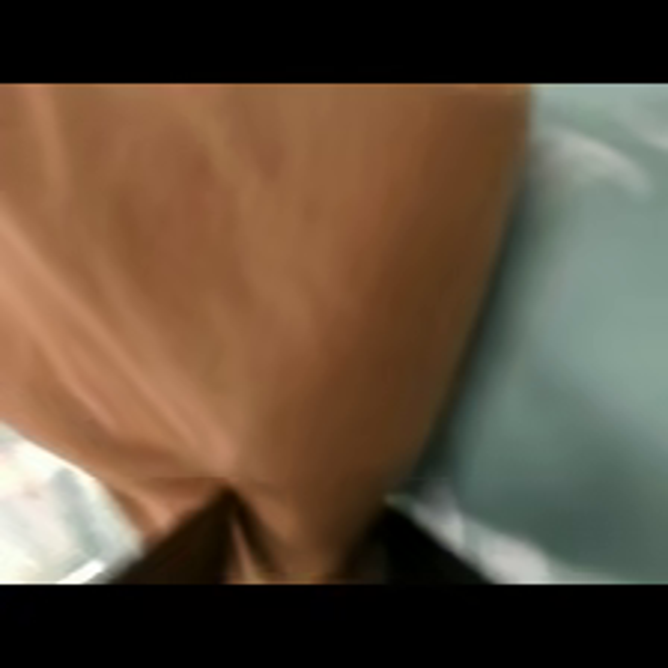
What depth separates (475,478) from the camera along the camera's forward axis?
13.9 centimetres

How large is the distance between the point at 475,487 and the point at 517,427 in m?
0.019

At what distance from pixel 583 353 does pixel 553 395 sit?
0.035ft

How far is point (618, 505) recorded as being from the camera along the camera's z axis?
0.387 ft

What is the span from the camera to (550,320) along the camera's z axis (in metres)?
0.112

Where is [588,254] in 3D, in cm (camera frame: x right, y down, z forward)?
(4.5, -1.7, 10.3)

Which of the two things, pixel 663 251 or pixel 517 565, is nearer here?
pixel 663 251

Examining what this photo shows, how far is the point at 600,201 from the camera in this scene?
9.8 cm

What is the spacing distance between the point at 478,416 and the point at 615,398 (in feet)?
0.093

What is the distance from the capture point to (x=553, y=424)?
121mm

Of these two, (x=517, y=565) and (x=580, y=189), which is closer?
(x=580, y=189)

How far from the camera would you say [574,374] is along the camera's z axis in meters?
0.113

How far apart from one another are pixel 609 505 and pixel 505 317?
37mm

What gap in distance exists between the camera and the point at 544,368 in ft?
0.385

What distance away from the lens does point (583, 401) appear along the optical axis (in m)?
0.114

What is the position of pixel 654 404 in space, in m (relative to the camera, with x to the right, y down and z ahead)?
(0.056, 0.005, 0.106)

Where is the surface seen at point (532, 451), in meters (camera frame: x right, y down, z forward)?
(0.045, 0.015, 0.127)

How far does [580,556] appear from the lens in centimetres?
12.8

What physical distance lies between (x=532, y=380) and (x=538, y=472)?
0.062ft
